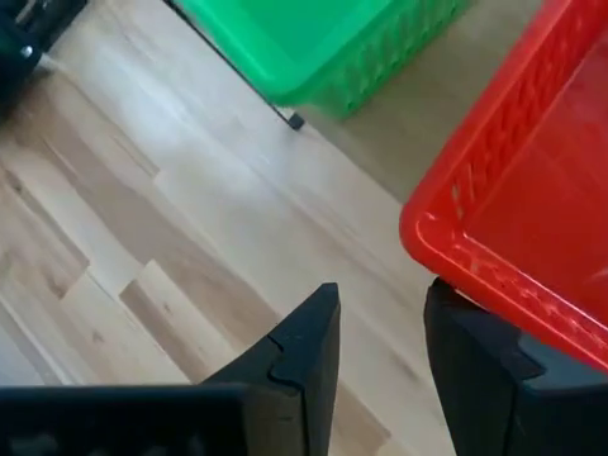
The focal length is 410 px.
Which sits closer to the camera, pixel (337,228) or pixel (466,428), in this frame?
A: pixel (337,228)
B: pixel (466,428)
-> B
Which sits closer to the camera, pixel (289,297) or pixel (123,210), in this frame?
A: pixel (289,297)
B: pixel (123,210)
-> A
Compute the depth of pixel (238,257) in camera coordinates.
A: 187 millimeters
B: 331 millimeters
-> B
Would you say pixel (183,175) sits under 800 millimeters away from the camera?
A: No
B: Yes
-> B
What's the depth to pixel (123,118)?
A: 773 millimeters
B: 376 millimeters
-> B
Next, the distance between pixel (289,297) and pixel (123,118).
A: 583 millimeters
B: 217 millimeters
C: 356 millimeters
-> B
